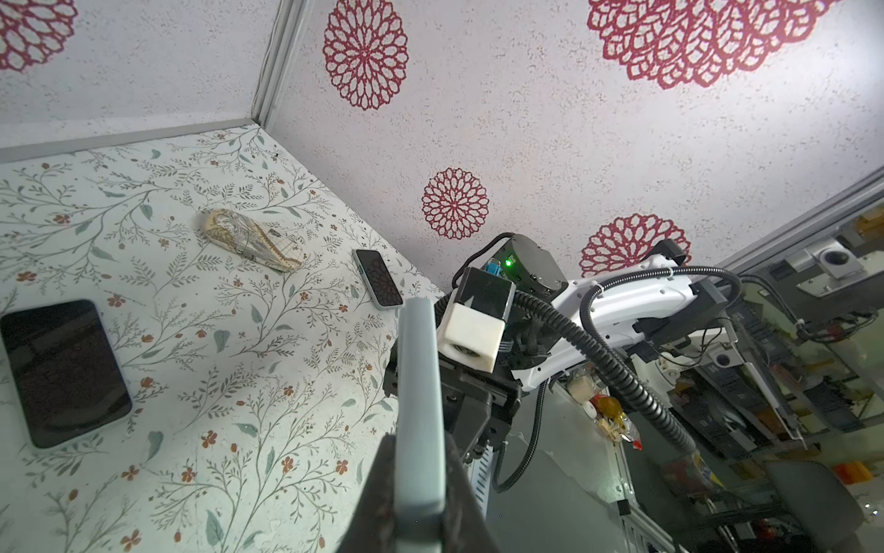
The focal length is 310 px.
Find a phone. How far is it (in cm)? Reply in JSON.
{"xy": [369, 261], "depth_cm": 67.9}
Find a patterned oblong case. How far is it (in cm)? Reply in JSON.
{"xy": [259, 243], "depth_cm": 51.4}
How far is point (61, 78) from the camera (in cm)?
43.5
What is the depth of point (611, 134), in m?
0.610
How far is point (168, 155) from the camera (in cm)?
55.2
